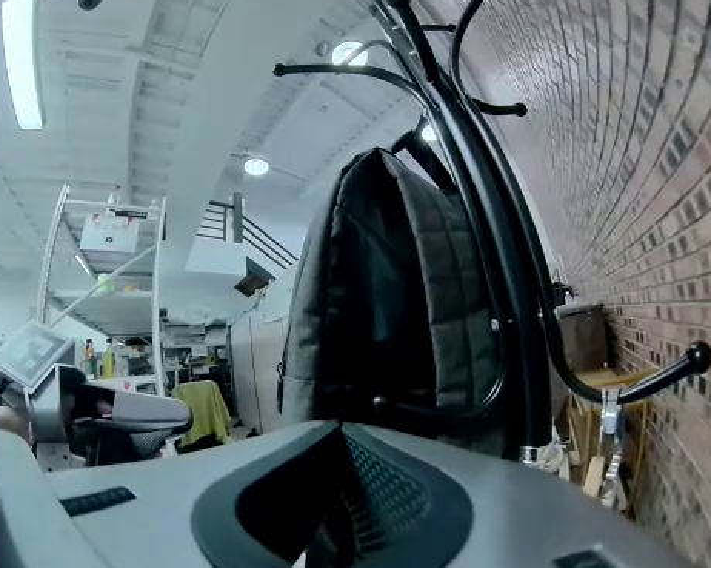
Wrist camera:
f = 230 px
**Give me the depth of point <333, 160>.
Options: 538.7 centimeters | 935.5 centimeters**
538.7 centimeters

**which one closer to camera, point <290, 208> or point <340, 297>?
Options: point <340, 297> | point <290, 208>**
point <340, 297>

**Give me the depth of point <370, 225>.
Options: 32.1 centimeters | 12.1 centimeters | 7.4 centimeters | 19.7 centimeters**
19.7 centimeters

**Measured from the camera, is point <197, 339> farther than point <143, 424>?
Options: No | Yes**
Yes

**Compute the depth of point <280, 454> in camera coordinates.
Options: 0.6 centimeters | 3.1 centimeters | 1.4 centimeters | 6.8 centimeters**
6.8 centimeters

